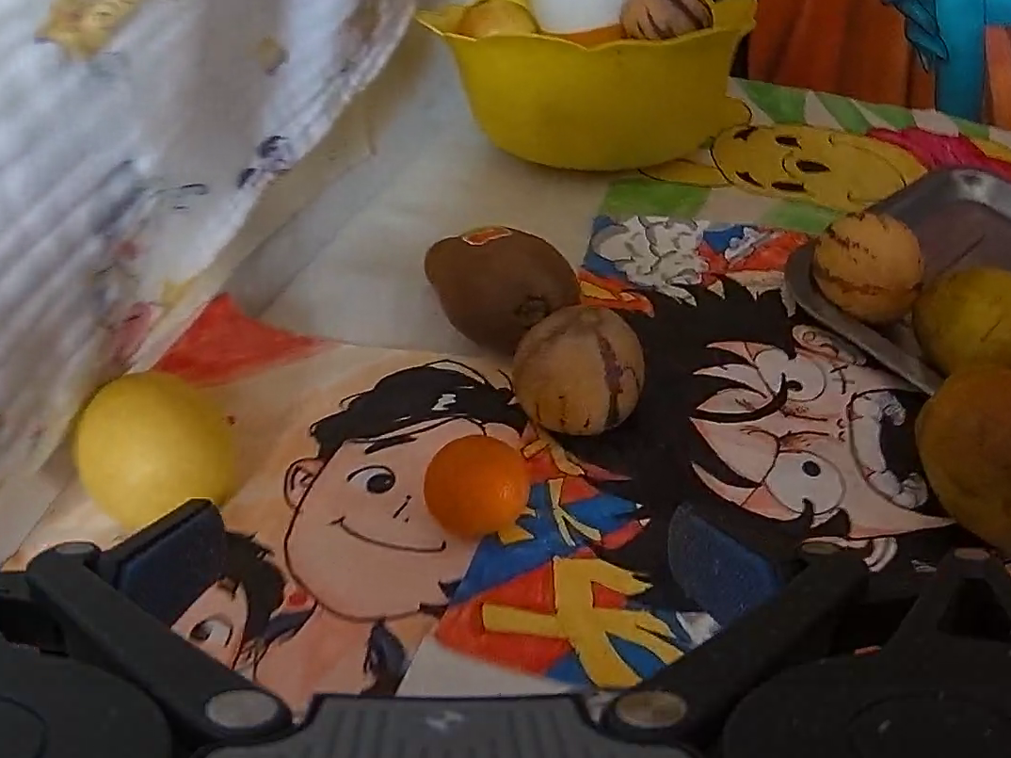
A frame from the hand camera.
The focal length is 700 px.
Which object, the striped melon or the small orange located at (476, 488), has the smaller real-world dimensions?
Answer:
The small orange.
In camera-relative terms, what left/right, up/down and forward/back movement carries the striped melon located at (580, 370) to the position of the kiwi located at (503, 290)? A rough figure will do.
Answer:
23 mm left, then 29 mm up, then 37 mm forward.
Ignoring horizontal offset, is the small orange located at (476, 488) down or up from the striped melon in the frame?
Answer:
Down.
